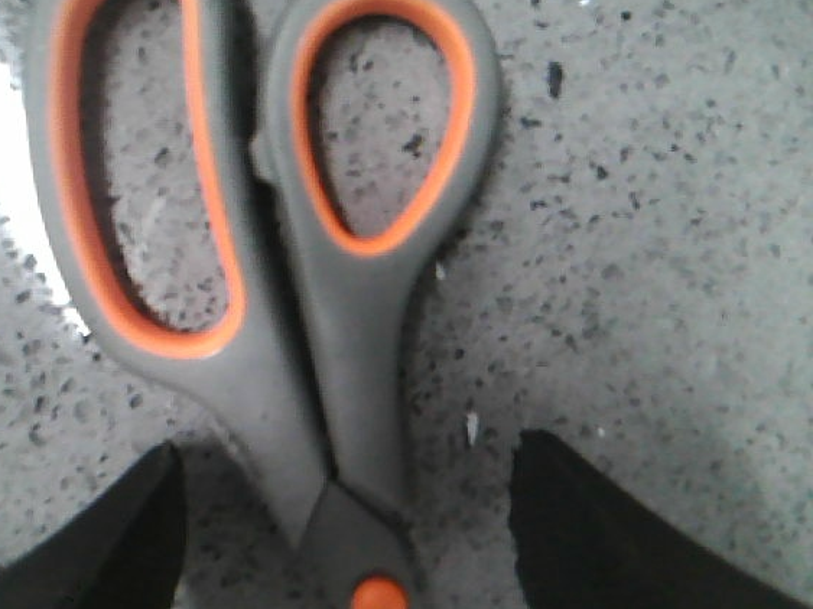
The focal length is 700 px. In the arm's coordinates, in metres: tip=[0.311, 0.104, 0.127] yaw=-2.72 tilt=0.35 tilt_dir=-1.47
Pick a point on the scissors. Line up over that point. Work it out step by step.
Scissors: at (316, 429)
Spot straight below the gripper: (355, 480)
Offset right in the image ≈ -0.007 m
Offset up in the image ≈ 0.010 m
Image right, in the arm's axes = (cos(yaw), sin(yaw)) = (cos(-2.72), sin(-2.72)) = (-0.912, -0.409)
Image up, in the arm's axes = (-sin(yaw), cos(yaw)) = (0.409, -0.912)
Move = offset right × image right + offset up × image up = -0.007 × (-0.912, -0.409) + 0.010 × (0.409, -0.912) = (0.010, -0.006) m
New position = tip + move = (0.311, 0.104) + (0.010, -0.006) = (0.321, 0.098) m
Distance to move = √(0.010² + (-0.006)²) = 0.012 m
Lined up already (within 0.02 m)? 0.012 < 0.02, so yes
